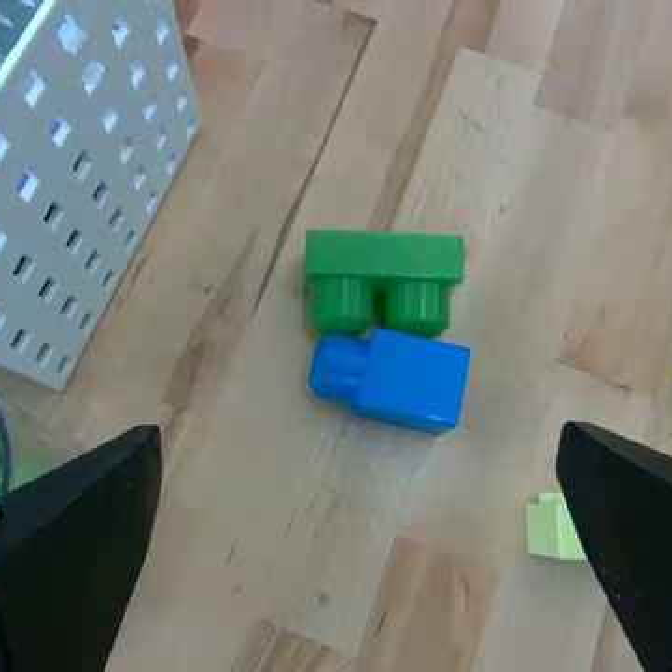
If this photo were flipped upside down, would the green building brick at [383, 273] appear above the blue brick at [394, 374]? No.
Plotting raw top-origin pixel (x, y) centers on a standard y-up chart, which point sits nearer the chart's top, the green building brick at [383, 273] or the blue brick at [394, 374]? The blue brick.
